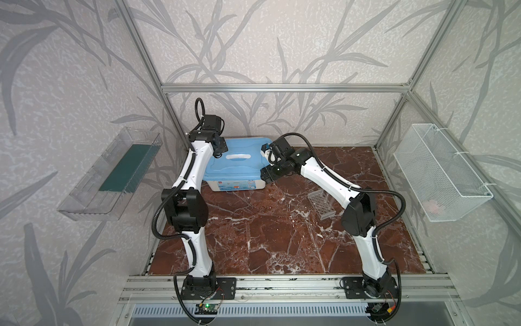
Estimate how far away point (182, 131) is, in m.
1.16
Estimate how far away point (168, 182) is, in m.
1.07
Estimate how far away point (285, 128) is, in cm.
118.7
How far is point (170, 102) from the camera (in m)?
1.02
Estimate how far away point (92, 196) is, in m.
0.63
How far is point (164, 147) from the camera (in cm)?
103.9
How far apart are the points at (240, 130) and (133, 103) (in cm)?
53.0
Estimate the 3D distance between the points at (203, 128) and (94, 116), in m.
0.33
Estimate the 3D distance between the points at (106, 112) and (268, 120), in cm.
71.4
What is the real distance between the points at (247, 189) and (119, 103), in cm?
63.8
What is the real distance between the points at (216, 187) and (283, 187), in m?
0.34
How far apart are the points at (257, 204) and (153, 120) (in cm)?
63.5
